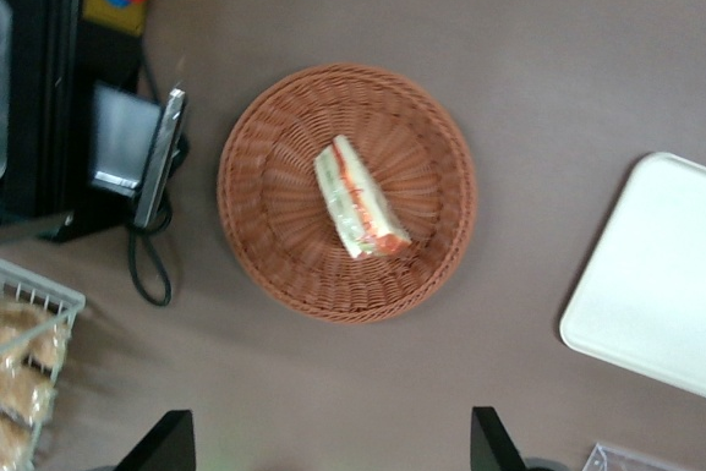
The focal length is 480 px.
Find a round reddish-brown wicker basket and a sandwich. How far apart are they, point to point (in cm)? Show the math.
Round reddish-brown wicker basket: at (274, 250), depth ≈ 59.1 cm
Sandwich: at (357, 200), depth ≈ 49.1 cm
Gap in the image plane ≈ 12.2 cm
Depth gap = 59.1 - 49.1 = 10.0 cm
Total distance = √(gap in the image plane² + depth gap²) = √(12.2² + 10.0²) = 15.8 cm
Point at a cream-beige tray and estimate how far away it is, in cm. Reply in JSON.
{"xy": [687, 288], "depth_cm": 59.7}
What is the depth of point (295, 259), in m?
0.600
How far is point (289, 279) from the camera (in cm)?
58.8
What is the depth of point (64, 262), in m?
0.635
